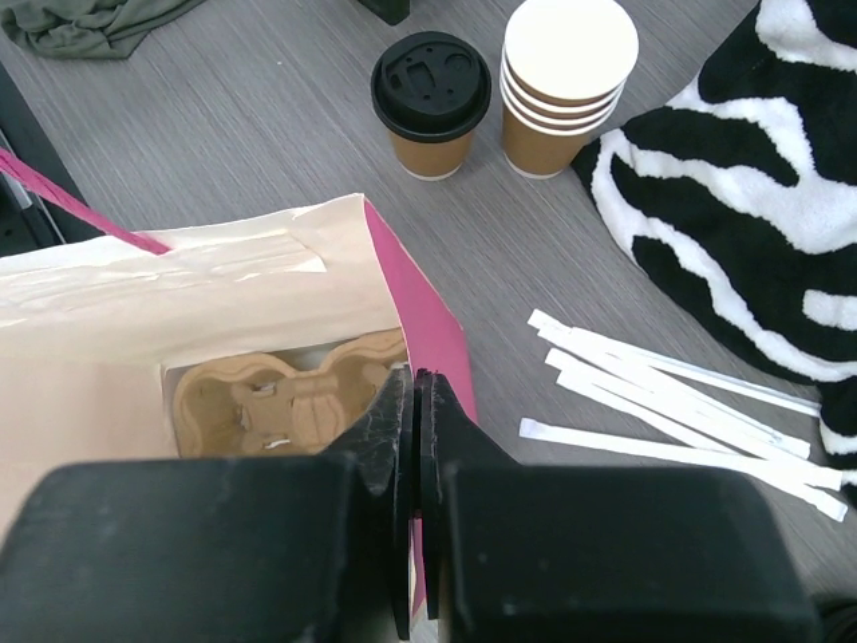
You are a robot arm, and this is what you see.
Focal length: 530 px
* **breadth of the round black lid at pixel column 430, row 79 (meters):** 0.09
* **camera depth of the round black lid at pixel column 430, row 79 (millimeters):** 374
